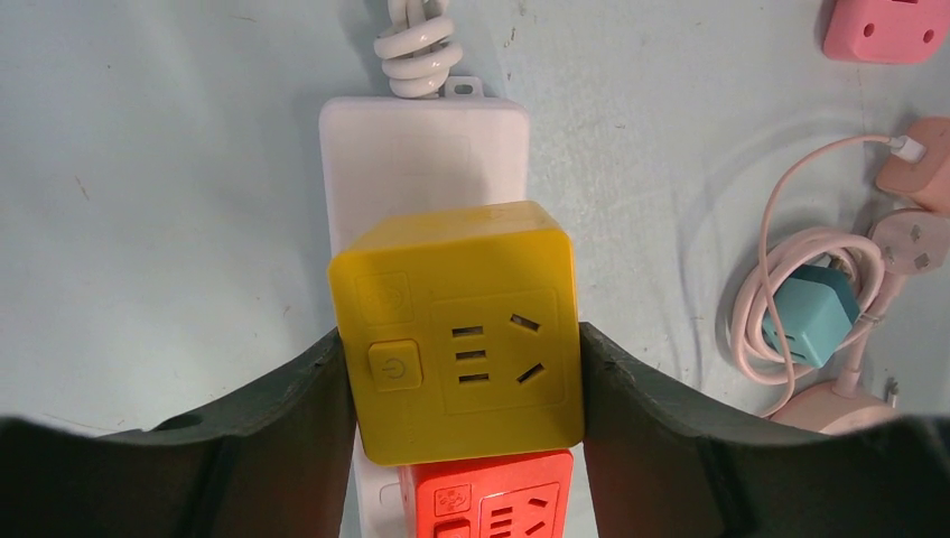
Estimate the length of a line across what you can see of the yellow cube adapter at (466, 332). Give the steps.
Actual size: about 5.6 cm
Endpoints: (343, 347), (577, 320)
Size in the image = sqrt((577 - 343)^2 + (347 - 320)^2) = 236 px
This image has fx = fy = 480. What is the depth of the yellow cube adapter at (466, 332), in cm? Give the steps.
Distance = focal length * actual size / size in the image = 480 * 5.6 / 236 = 11.4 cm
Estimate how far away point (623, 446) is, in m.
0.093
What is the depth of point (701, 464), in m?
0.060
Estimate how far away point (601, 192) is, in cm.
23.5
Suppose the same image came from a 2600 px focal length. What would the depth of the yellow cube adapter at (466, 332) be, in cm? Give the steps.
Distance = focal length * actual size / size in the image = 2600 * 5.6 / 236 = 61.7 cm
